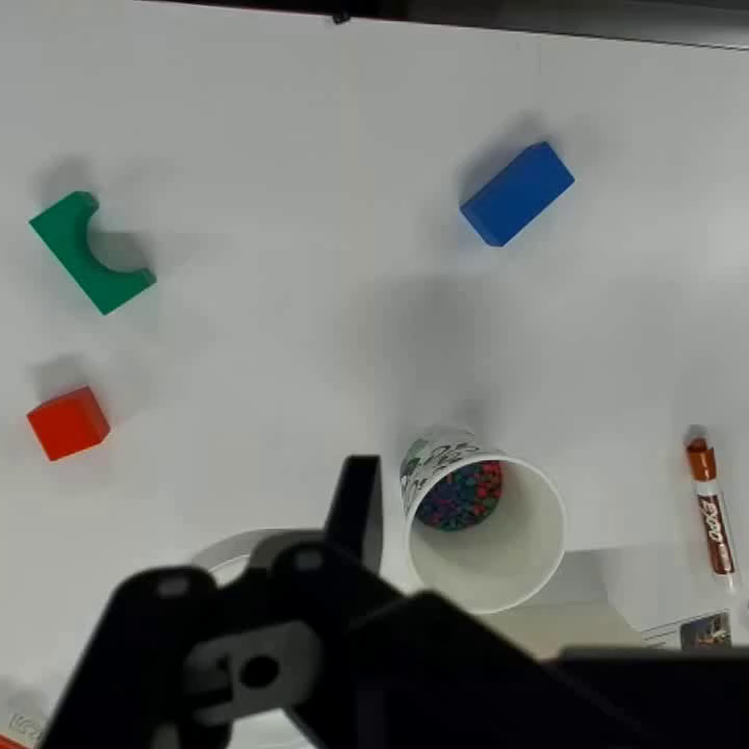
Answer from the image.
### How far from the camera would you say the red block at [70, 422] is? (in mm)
433 mm

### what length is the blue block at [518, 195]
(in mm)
65 mm

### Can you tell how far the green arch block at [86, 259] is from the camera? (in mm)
420 mm

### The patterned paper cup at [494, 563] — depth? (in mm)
447 mm

